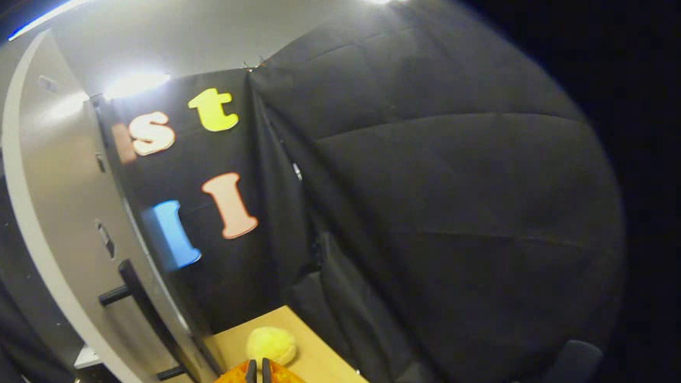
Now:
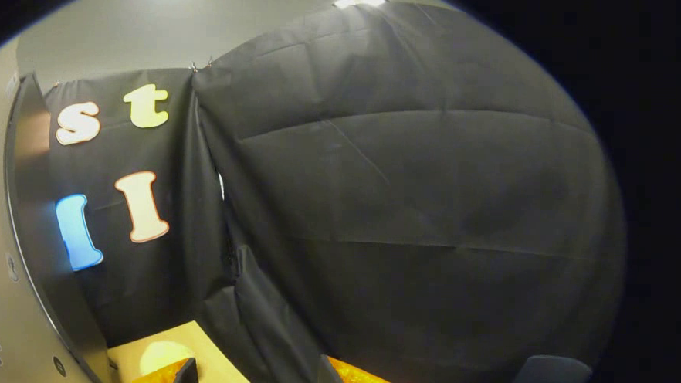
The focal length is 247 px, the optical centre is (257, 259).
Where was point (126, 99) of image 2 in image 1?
[191, 105]
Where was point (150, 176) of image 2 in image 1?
[234, 177]
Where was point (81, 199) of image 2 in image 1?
[173, 205]
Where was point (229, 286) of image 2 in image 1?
[315, 271]
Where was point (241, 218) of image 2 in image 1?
[322, 209]
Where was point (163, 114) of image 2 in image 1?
[232, 117]
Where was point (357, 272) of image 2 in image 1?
[433, 259]
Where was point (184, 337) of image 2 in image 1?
[280, 321]
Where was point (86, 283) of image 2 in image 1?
[187, 278]
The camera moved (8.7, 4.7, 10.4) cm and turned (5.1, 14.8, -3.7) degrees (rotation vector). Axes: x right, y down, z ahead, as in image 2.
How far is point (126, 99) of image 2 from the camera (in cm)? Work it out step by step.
In image 1: (191, 105)
Lens distortion: too large to triangulate
Estimated depth ≈ 72.1 cm
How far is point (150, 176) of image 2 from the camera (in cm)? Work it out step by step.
In image 1: (234, 177)
Lens distortion: too large to triangulate
Estimated depth ≈ 85.6 cm
